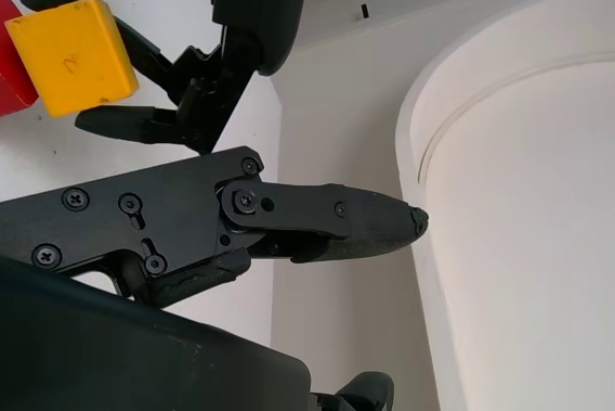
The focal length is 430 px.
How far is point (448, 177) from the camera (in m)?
0.713
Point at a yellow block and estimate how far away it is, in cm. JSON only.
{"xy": [69, 46], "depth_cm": 22.3}
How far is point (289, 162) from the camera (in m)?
0.933
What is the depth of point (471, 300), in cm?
58.4
